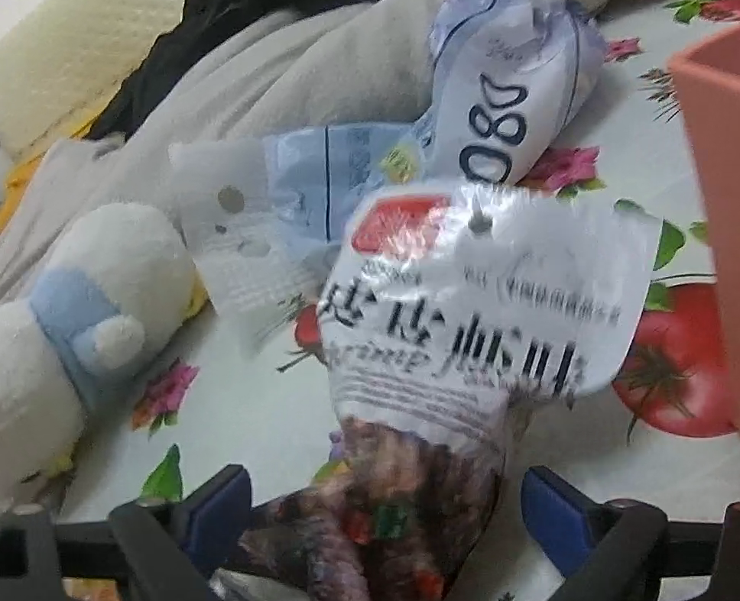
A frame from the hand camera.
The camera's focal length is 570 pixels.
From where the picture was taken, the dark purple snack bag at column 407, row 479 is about 12.3 centimeters away.
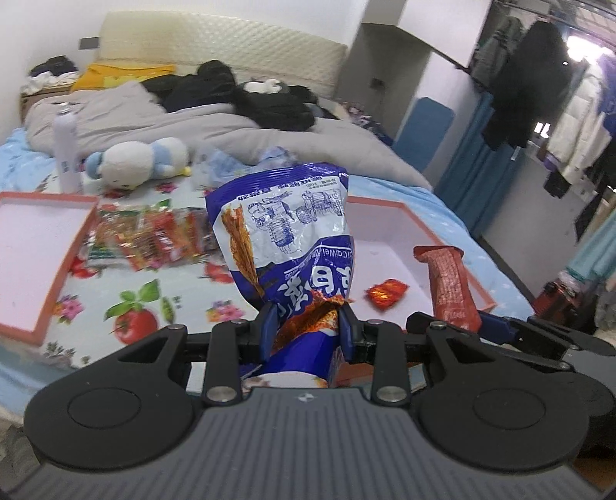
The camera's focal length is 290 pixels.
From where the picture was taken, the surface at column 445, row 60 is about 163.0 centimeters away.
